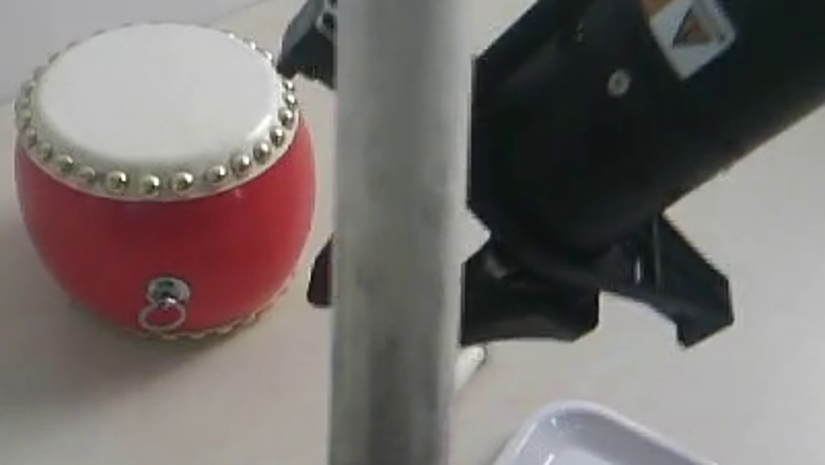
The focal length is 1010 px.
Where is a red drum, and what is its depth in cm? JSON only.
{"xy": [163, 155], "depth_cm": 42.2}
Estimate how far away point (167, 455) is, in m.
0.446
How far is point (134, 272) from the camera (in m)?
0.440
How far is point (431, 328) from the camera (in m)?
0.098
